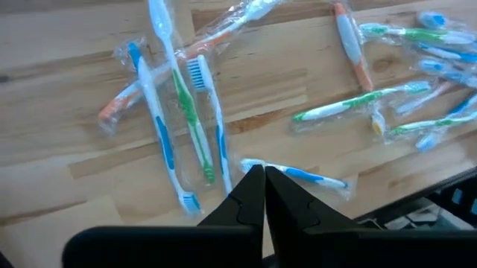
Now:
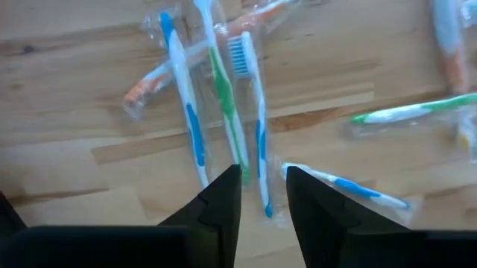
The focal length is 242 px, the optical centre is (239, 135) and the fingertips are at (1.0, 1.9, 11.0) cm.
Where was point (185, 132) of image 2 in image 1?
[156, 141]
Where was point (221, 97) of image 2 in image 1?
[185, 109]
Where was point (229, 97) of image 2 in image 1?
[192, 108]
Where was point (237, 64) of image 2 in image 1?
[196, 81]
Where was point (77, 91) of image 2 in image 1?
[53, 113]
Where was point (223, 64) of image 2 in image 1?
[185, 81]
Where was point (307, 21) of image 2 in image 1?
[248, 44]
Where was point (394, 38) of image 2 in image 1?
[316, 53]
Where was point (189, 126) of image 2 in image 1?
[159, 136]
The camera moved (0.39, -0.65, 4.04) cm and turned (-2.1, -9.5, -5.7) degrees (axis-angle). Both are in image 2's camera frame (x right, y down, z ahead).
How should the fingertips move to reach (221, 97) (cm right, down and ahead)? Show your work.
In image 1: (185, 109)
Lens distortion: small
Corrected for the turn = (185, 109) rotated by (2.1, 9.5, 5.7) degrees = (229, 97)
Shift in x = 229 - 221 = 8 px, too small to triangulate
Depth by eye: about 18.7 cm
Right of the camera = (x - centre x) * depth / focal length = (221 - 239) * 18.7 / 242 = -1.4 cm
Down from the camera = (y - centre y) * depth / focal length = (97 - 135) * 18.7 / 242 = -2.9 cm
From the fingertips = (right, down, depth) - fingertips = (-1.4, -2.9, 18.7) - (1.0, 1.9, 11.0) = (-2.4, -4.8, 7.7) cm
Between the fingers? no
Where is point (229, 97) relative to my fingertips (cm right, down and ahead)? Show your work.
In image 1: (192, 108)
Lens distortion: small
Corrected for the turn = (192, 108) rotated by (2.1, 9.5, 5.7) degrees = (236, 97)
Shift in x = 236 - 229 = 7 px, too small to triangulate
Depth by eye: about 18.7 cm
Right of the camera = (x - centre x) * depth / focal length = (229 - 239) * 18.7 / 242 = -0.8 cm
Down from the camera = (y - centre y) * depth / focal length = (97 - 135) * 18.7 / 242 = -2.9 cm
From the fingertips = (right, down, depth) - fingertips = (-0.8, -2.9, 18.7) - (1.0, 1.9, 11.0) = (-1.8, -4.8, 7.7) cm
Between the fingers? no
